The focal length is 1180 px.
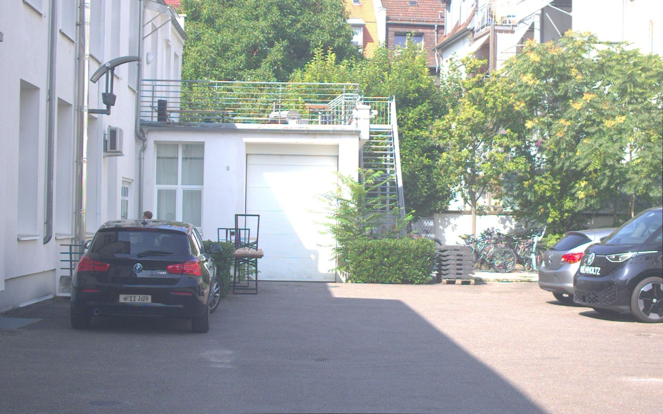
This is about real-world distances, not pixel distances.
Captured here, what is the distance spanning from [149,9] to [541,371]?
68.4 feet

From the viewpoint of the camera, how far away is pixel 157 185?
3070 centimetres

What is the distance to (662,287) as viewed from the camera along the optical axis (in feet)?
61.1

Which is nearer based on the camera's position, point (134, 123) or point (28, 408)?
point (28, 408)

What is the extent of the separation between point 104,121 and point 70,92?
3.93 m

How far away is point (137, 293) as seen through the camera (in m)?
14.6

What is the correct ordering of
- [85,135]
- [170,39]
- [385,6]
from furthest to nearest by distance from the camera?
[385,6], [170,39], [85,135]

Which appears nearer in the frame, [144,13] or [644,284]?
[644,284]

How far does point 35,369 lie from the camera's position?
11.1 meters

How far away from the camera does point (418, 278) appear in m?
29.0

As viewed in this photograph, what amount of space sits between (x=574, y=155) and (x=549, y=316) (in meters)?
18.5

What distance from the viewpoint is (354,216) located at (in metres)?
30.3

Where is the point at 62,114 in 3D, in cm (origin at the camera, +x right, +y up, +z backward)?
(-443, 145, -1965)

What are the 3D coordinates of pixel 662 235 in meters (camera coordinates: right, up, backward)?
(5.32, -0.52, -18.90)

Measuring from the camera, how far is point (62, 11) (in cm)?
1978

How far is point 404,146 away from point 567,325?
66.9ft

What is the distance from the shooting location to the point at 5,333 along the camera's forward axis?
14080mm

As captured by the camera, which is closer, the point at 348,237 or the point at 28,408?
the point at 28,408

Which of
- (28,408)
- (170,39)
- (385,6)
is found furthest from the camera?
(385,6)

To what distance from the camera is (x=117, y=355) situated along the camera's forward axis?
12436 millimetres

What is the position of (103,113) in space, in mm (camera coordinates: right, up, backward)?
(-4583, 1799, -24033)

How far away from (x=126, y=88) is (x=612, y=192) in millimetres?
16912

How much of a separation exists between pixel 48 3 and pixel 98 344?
25.5 feet
